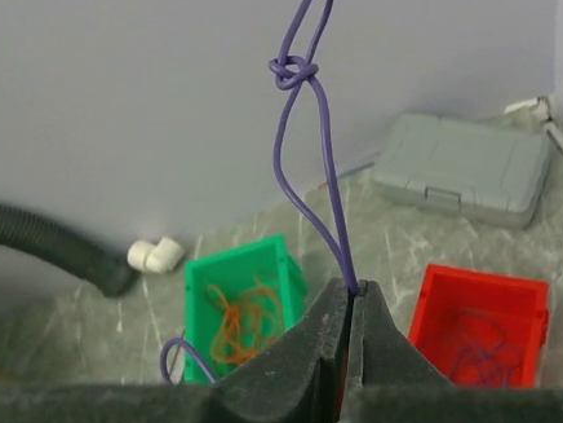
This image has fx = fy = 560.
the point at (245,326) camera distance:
674 mm.
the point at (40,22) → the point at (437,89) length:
430 mm.
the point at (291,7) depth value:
570 mm.
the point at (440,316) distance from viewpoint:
572 mm.
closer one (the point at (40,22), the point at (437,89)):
The point at (40,22).
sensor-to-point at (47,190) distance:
703 mm.
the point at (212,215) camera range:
781 mm.
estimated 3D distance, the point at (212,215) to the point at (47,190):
197 mm.
